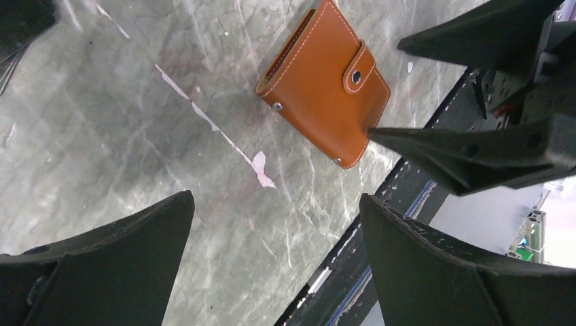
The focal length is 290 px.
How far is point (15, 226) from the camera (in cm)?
13.9
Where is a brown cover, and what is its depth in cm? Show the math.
Position in the image: (333, 108)
Opposite edges: (296, 128), (367, 48)
Size in pixels = √((367 - 296)² + (128 - 48)²) = 107 px
Real size ≈ 7.9 cm
Depth = focal length × real size / size in pixels = 290 × 7.9 / 107 = 21.4 cm
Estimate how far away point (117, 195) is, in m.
0.161
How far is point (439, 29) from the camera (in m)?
0.215
